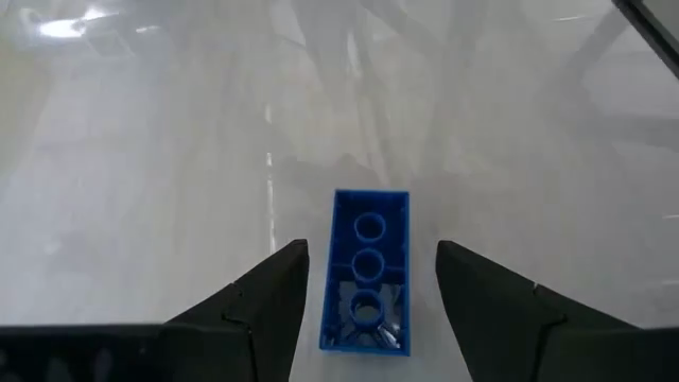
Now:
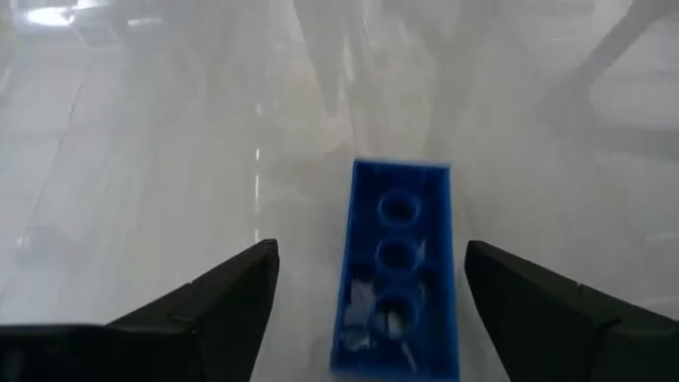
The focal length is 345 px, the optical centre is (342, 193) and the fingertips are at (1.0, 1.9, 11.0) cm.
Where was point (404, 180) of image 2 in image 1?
[374, 204]
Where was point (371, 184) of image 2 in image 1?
[349, 207]
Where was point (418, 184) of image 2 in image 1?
[385, 206]
